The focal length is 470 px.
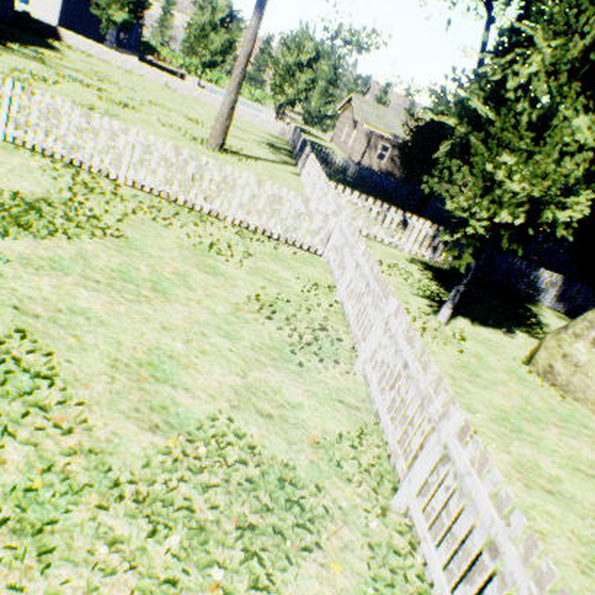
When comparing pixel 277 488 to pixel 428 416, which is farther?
pixel 428 416

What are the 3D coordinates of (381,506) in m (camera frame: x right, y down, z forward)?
(0.86, 2.09, 4.69)

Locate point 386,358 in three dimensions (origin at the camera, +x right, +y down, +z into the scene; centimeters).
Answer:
(122, 82, 632)

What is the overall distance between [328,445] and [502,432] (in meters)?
3.39

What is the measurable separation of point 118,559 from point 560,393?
356 inches

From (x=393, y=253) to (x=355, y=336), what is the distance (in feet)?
26.6

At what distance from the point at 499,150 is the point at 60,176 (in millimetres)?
8613

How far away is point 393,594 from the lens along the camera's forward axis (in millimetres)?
3905

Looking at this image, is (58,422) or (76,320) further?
(76,320)

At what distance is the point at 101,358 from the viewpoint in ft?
17.0

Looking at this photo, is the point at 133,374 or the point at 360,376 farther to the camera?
the point at 360,376

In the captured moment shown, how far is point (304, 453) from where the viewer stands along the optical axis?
505 cm

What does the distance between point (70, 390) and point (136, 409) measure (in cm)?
63

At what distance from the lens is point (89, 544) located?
11.2 feet

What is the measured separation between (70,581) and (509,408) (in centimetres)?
710

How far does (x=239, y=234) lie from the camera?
34.9ft

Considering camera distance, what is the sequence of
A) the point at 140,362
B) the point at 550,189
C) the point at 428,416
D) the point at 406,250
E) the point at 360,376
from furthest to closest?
1. the point at 406,250
2. the point at 550,189
3. the point at 360,376
4. the point at 140,362
5. the point at 428,416

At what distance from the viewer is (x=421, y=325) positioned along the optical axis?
10.0 m

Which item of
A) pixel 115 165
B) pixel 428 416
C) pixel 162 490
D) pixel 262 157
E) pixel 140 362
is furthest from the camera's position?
pixel 262 157

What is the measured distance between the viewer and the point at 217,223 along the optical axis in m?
10.9

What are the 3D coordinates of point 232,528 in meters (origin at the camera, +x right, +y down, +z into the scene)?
(-0.53, 1.89, 3.92)

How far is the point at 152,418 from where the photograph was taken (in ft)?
15.4

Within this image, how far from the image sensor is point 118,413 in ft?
15.0
